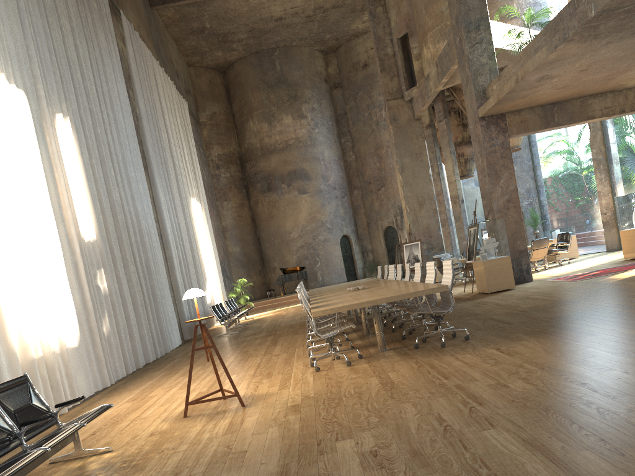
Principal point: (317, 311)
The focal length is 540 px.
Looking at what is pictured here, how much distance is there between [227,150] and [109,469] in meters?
23.8

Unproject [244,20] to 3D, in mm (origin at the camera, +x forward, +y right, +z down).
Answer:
(21859, -2923, -11674)

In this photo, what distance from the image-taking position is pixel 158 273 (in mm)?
12510

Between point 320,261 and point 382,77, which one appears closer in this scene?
point 382,77

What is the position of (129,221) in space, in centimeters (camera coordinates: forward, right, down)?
(1114, -385, -184)

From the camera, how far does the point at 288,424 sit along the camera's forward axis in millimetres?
4585

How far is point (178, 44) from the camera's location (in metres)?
22.8

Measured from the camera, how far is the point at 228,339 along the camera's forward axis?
12929 millimetres

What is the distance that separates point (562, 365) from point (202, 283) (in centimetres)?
1407

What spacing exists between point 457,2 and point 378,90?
45.4 ft

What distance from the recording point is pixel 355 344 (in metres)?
8.24

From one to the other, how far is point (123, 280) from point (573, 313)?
7602 mm

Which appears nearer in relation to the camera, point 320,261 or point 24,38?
point 24,38

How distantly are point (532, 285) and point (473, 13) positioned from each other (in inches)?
242

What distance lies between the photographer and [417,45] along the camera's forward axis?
1802 cm

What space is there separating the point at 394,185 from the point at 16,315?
21662mm

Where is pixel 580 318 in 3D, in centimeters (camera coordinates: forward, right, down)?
(673, 324, 9)

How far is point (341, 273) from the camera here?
26097 millimetres

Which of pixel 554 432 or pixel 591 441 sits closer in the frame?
pixel 591 441

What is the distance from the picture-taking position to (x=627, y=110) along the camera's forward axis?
12.3m

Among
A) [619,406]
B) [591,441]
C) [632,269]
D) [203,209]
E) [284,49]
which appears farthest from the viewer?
[284,49]

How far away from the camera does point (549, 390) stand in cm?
408

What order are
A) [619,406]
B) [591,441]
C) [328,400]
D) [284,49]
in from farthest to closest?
[284,49], [328,400], [619,406], [591,441]
